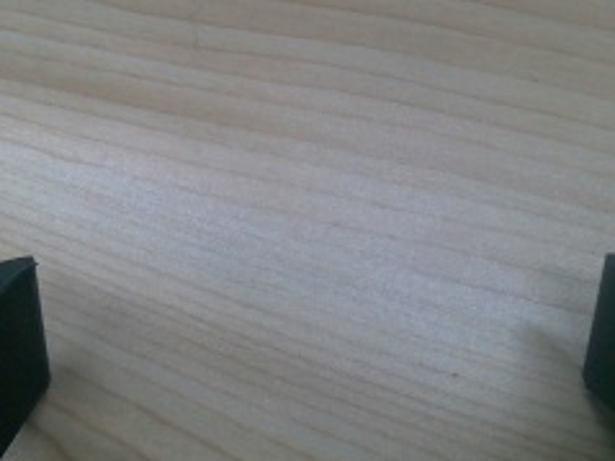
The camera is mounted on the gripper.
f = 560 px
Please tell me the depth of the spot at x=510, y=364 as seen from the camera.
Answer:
128 mm
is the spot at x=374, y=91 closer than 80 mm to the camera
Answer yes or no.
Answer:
no
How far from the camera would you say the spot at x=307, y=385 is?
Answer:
124 mm
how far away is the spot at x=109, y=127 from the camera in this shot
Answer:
146 mm
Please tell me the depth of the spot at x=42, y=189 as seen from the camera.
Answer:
139 mm
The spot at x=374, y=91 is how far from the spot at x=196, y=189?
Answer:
56 mm
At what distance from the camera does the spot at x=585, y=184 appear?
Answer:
148 mm
